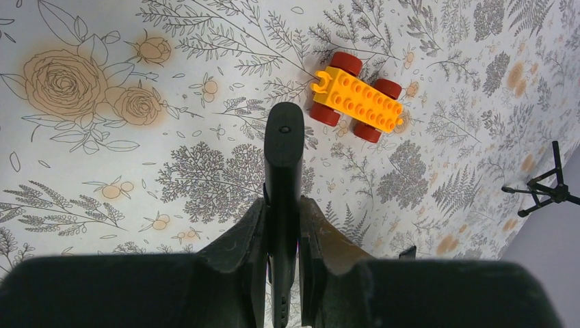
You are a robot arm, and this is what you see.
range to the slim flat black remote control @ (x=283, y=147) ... 10.1 cm
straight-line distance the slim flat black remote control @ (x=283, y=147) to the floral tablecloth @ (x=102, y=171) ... 16.7 cm
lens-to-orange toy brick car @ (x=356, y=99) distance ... 26.1 cm
